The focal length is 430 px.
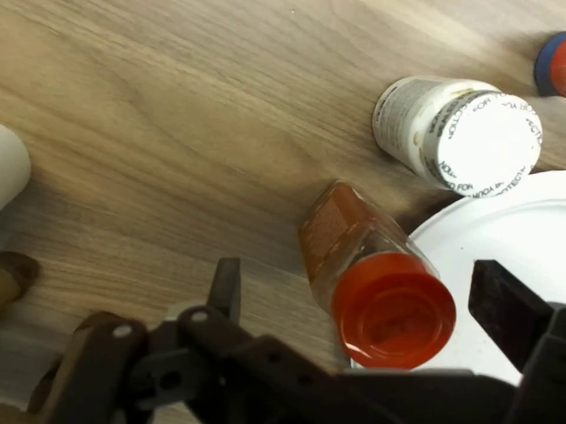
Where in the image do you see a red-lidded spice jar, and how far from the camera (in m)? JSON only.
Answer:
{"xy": [377, 280], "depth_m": 0.147}

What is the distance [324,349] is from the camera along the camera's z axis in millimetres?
285

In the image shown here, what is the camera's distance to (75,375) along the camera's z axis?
0.09m

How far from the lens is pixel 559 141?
248mm

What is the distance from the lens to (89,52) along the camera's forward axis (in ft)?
0.72

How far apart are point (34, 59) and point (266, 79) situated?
0.12 meters

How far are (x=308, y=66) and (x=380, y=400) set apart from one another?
0.18 m

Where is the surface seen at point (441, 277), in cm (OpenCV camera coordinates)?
(9.9, 4.1, 27.1)

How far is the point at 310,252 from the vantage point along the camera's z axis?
207mm

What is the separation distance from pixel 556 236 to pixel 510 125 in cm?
14.4

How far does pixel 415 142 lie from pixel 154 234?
0.15 m

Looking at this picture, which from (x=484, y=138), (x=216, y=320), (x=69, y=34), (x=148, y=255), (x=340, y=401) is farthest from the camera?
(x=148, y=255)

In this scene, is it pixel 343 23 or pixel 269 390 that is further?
pixel 343 23

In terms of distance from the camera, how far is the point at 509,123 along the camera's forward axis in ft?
0.52

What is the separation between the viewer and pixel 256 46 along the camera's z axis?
0.733ft

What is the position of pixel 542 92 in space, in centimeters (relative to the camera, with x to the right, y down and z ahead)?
(14.1, -6.5, 23.8)

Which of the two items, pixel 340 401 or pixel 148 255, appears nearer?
pixel 340 401

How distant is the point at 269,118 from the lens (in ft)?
0.77
